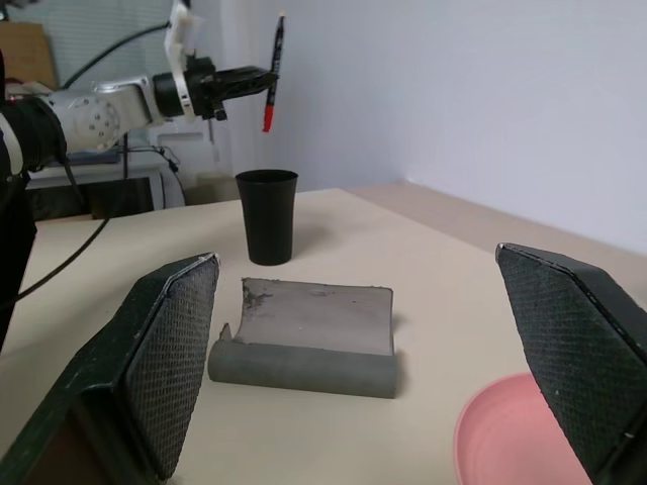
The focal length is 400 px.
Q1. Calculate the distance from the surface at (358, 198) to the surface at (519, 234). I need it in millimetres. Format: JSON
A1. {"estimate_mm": 338}

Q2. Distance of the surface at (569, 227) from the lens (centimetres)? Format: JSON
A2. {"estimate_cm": 63.3}

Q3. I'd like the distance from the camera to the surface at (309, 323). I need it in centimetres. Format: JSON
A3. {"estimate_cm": 39.1}

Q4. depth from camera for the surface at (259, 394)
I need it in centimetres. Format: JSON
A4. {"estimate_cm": 31.9}

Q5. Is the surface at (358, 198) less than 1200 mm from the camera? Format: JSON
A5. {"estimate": true}

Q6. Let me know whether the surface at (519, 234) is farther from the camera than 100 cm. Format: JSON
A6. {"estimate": false}

